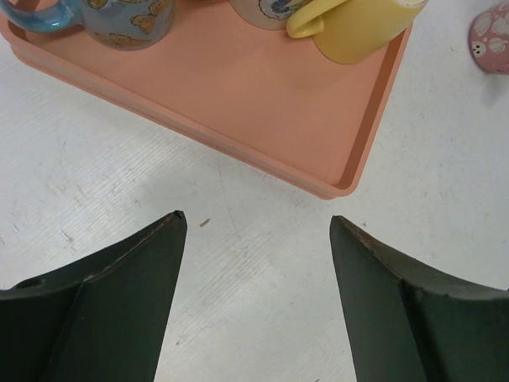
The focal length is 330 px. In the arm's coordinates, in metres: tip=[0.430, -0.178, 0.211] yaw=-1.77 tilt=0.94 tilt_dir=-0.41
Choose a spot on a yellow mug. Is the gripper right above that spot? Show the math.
Yellow mug: pixel (361, 13)
Spot straight below the gripper: (210, 204)
Offset right in the picture ≈ 0.114 m
Offset up in the picture ≈ 0.165 m
Picture right, in the arm's axes = (cos(yaw), sin(yaw)) = (cos(-1.77), sin(-1.77)) = (-0.198, -0.980)
Picture up, in the arm's axes = (-sin(yaw), cos(yaw)) = (0.980, -0.198)
Move = offset right × picture right + offset up × picture up = 0.114 × (-0.198, -0.980) + 0.165 × (0.980, -0.198) = (0.139, -0.144) m
Goal = tip + move = (0.430, -0.178) + (0.139, -0.144) = (0.569, -0.322) m
Length of the move = √(0.139² + (-0.144)²) = 0.200 m
Lined up (within 0.02 m)? 0.200 ≥ 0.02, so no
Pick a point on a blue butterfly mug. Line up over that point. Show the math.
Blue butterfly mug: pixel (126, 13)
Spot straight below the gripper: (210, 204)
Offset right in the picture ≈ -0.072 m
Offset up in the picture ≈ 0.140 m
Picture right, in the arm's axes = (cos(yaw), sin(yaw)) = (cos(-1.77), sin(-1.77)) = (-0.198, -0.980)
Picture up, in the arm's axes = (-sin(yaw), cos(yaw)) = (0.980, -0.198)
Move = offset right × picture right + offset up × picture up = -0.072 × (-0.198, -0.980) + 0.140 × (0.980, -0.198) = (0.151, 0.043) m
Goal = tip + move = (0.430, -0.178) + (0.151, 0.043) = (0.581, -0.135) m
Length of the move = √(0.151² + 0.043²) = 0.157 m
Lined up before the move (within 0.02 m)? 0.157 ≥ 0.02, so no
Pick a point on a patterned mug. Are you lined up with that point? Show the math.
Patterned mug: pixel (502, 37)
Spot straight below the gripper: (210, 204)
Offset right in the picture ≈ 0.331 m
Offset up in the picture ≈ 0.196 m
Picture right, in the arm's axes = (cos(yaw), sin(yaw)) = (cos(-1.77), sin(-1.77)) = (-0.198, -0.980)
Picture up, in the arm's axes = (-sin(yaw), cos(yaw)) = (0.980, -0.198)
Move = offset right × picture right + offset up × picture up = 0.331 × (-0.198, -0.980) + 0.196 × (0.980, -0.198) = (0.127, -0.363) m
Goal = tip + move = (0.430, -0.178) + (0.127, -0.363) = (0.557, -0.541) m
Length of the move = √(0.127² + (-0.363)²) = 0.385 m
Lined up (within 0.02 m)? 0.385 ≥ 0.02, so no
